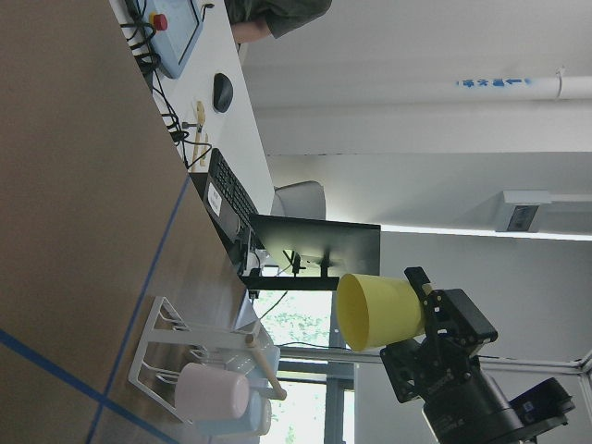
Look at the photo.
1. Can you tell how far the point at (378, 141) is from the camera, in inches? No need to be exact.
97 inches
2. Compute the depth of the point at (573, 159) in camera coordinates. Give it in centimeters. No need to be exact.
224 centimeters
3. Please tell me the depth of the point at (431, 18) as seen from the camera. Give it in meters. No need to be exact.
2.45 meters
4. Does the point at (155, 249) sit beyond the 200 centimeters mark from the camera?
no
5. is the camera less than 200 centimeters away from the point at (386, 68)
no
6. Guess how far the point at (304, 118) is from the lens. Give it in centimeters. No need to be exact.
271 centimeters
